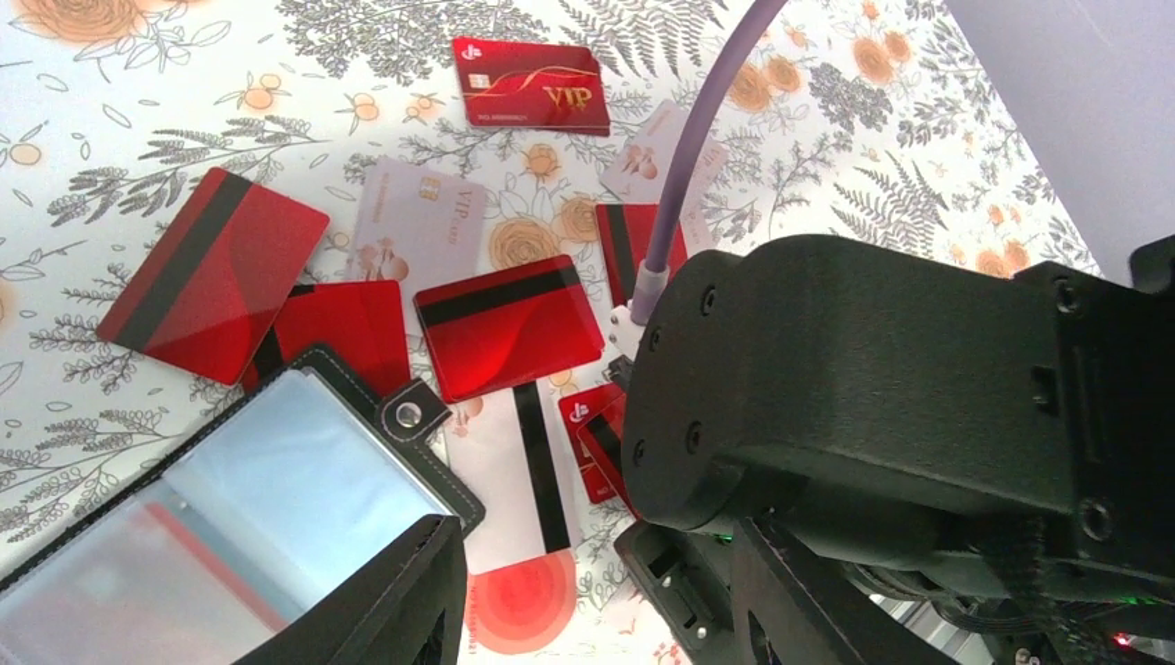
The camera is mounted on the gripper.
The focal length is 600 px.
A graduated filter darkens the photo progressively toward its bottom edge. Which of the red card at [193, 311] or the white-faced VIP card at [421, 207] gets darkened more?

the red card

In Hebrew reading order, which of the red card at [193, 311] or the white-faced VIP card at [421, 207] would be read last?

the red card

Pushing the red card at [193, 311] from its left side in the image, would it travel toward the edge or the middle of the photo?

the middle

